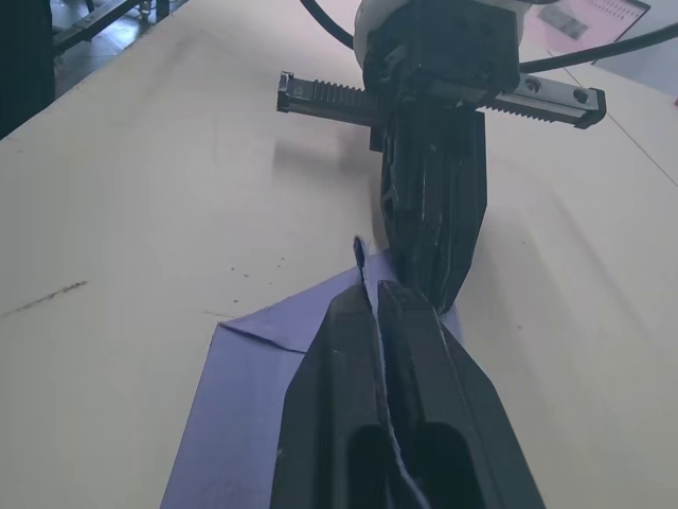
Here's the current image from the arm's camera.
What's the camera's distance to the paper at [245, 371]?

0.108 m

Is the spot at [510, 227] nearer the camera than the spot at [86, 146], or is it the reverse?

the spot at [86, 146]

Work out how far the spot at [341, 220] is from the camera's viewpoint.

0.156 m

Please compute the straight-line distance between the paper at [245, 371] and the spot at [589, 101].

0.152 m

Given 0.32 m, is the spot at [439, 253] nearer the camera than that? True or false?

true

